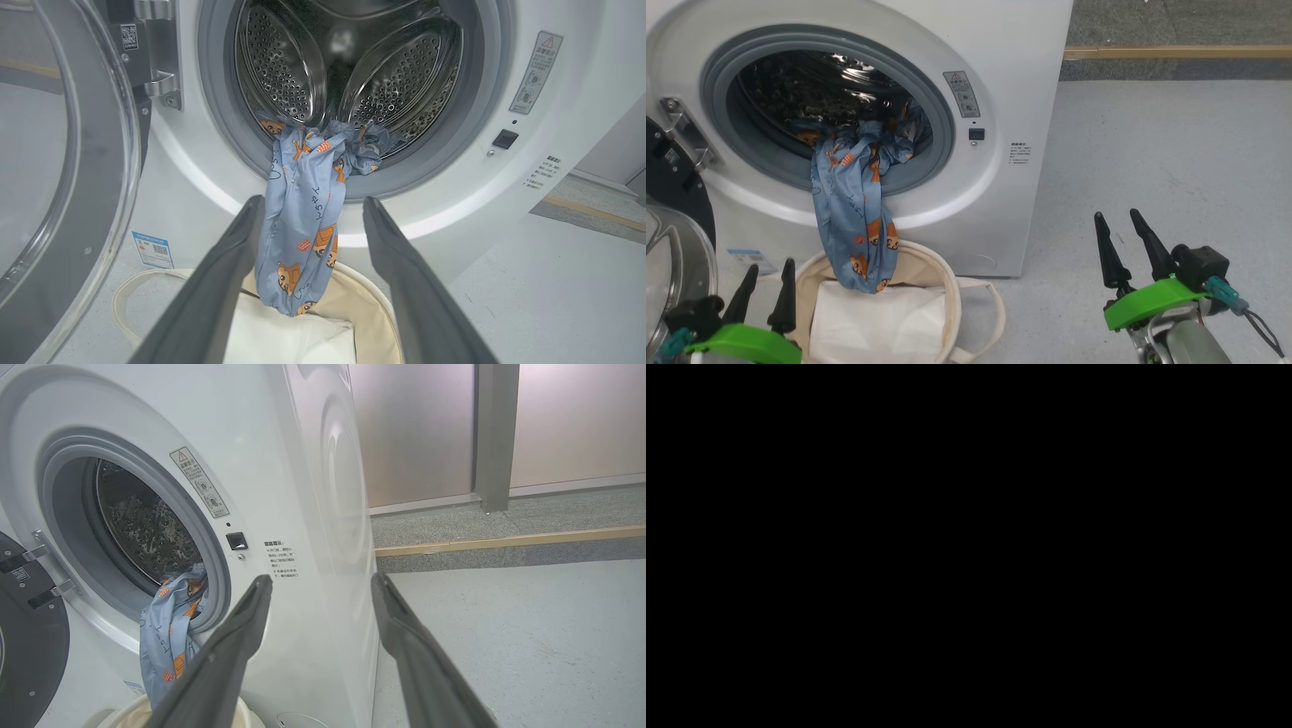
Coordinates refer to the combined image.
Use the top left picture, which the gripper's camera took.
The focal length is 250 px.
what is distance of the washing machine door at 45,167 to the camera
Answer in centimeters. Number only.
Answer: 18.2
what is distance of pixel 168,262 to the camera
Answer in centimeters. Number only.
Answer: 49.5
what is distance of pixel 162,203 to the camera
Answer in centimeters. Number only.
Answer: 39.1
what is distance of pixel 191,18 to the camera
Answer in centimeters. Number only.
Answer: 24.5
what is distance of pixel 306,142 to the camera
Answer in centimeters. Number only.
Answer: 36.2
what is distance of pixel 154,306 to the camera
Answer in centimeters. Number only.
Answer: 48.1
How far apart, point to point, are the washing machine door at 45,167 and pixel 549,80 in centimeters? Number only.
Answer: 47.4
